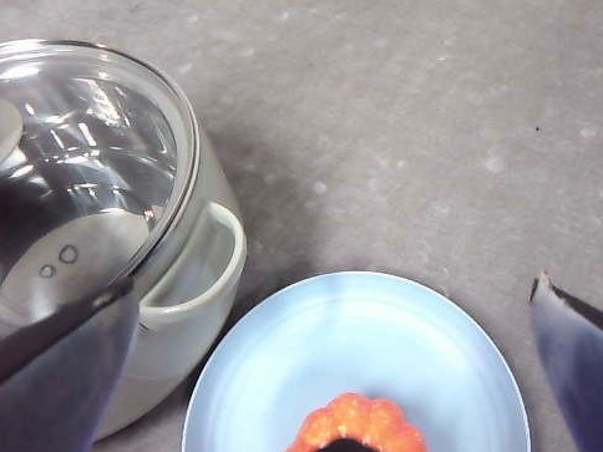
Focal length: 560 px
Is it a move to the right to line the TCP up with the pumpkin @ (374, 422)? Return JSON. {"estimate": true}
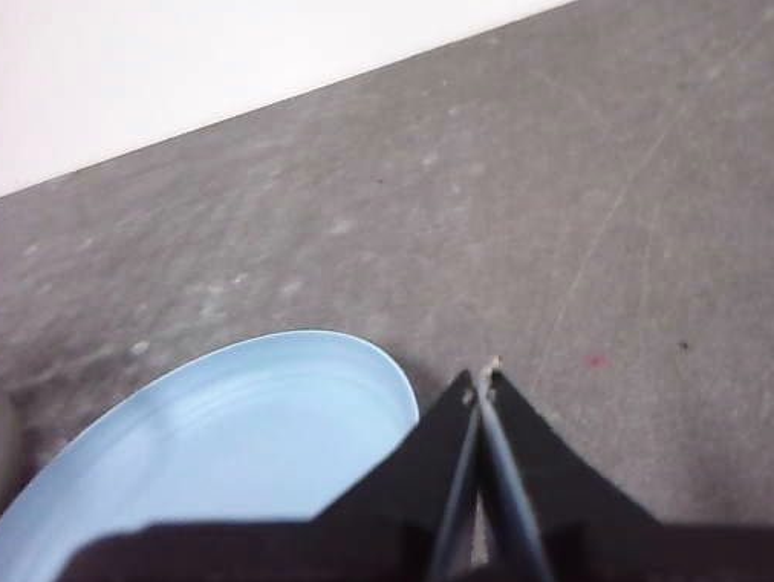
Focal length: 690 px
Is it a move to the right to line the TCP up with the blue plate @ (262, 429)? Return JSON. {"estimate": false}
